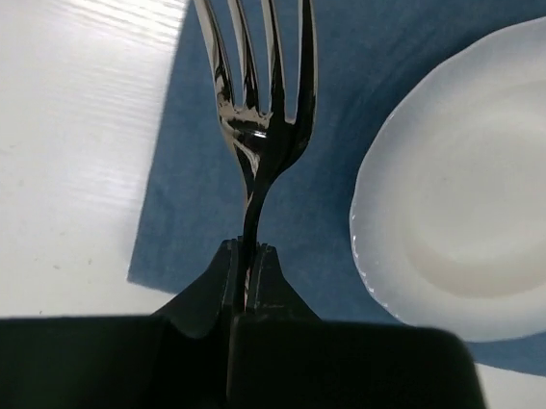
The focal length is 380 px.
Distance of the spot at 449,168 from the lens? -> 9.7 inches
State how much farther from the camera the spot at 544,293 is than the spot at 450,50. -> 1.8 inches
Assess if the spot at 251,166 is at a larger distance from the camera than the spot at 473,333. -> nope
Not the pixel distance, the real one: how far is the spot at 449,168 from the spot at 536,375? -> 9.4 inches
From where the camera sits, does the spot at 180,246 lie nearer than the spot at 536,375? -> yep
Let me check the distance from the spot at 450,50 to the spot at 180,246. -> 8.2 inches
